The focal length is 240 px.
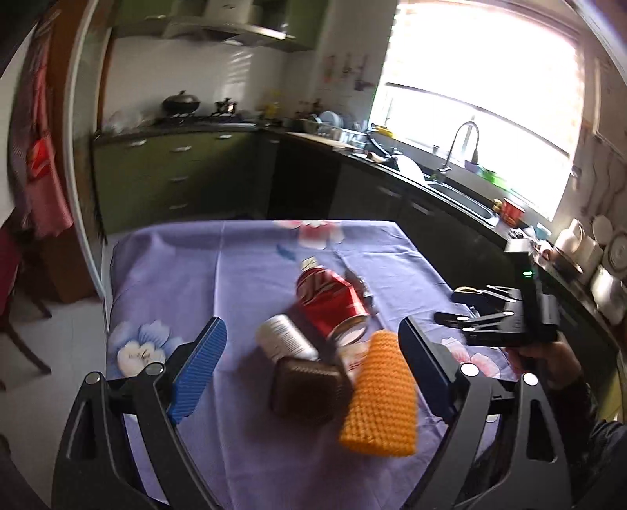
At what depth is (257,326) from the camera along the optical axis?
0.307 m

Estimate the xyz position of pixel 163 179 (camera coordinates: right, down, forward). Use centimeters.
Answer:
(-102.8, -54.3, 139.1)

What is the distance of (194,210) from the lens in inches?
66.42

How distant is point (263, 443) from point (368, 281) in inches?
12.96

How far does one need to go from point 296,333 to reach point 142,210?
1704 mm

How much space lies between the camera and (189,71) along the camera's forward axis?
53.44 inches

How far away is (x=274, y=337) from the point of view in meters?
0.251

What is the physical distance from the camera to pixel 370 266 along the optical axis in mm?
482

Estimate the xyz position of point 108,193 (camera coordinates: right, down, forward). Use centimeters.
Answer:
(-136.1, -42.4, 115.4)

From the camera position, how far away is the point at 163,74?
1236 millimetres

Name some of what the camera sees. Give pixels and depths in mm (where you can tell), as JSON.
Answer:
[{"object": "white cylindrical bottle", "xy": [284, 339], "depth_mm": 248}, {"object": "crushed red can", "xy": [332, 299], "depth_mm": 307}, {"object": "ribbed brown box", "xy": [310, 390], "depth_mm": 200}, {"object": "orange foam net sleeve", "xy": [378, 396]}, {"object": "steel sink", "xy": [462, 198], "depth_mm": 1106}, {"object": "desk", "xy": [243, 275], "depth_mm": 382}]

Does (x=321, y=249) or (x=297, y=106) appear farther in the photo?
(x=297, y=106)

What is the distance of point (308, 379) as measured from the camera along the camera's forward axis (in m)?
0.203

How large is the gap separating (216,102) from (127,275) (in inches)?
73.92

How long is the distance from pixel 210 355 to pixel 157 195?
1.759 m

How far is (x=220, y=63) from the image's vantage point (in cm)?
147.8

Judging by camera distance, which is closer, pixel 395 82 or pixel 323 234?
pixel 323 234

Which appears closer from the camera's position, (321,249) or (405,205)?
(321,249)
